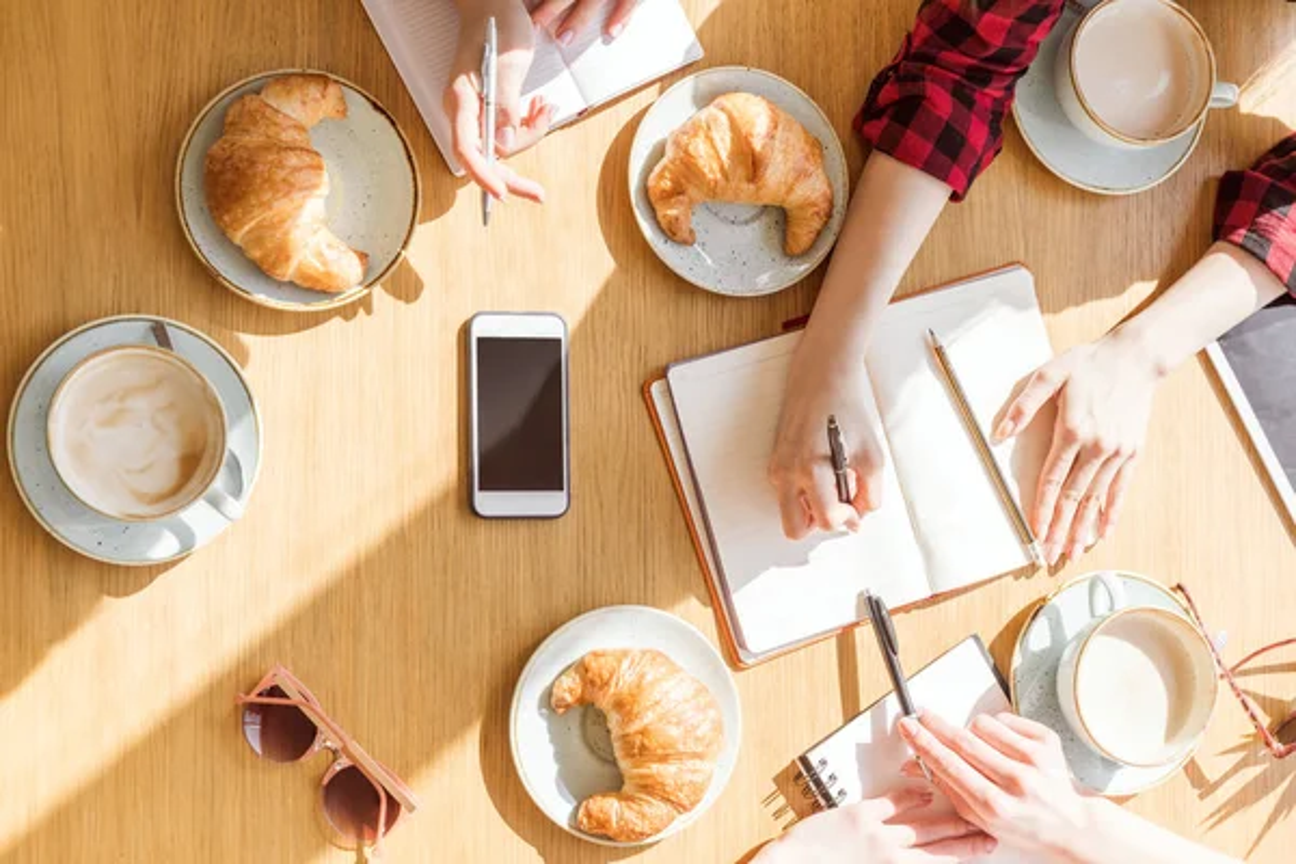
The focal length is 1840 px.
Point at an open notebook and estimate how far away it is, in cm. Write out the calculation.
Location: (921, 465)
Edge pixels: (705, 564), (1050, 348)
Size in pixels = √((1050 − 705)² + (564 − 348)²) = 407 px
Physical size ≈ 28.0 cm
Depth = focal length × physical size / size in pixels = 1840 × 28.0 / 407 = 126.6 cm
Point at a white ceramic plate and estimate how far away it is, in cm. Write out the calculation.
Location: (348, 204)
Edge pixels: (180, 217), (417, 178)
Size in pixels = √((417 − 180)² + (217 − 178)²) = 240 px
Physical size ≈ 15.7 cm
Depth = focal length × physical size / size in pixels = 1840 × 15.7 / 240 = 120.4 cm
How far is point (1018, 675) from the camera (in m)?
1.276
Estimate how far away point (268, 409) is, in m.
1.197
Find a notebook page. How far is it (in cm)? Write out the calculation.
Location: (752, 513)
Edge pixels: (698, 359), (845, 625)
Size in pixels = √((845 − 698)² + (625 − 359)²) = 304 px
Physical size ≈ 20.6 cm
Depth = focal length × physical size / size in pixels = 1840 × 20.6 / 304 = 124.7 cm
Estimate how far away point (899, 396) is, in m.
1.281
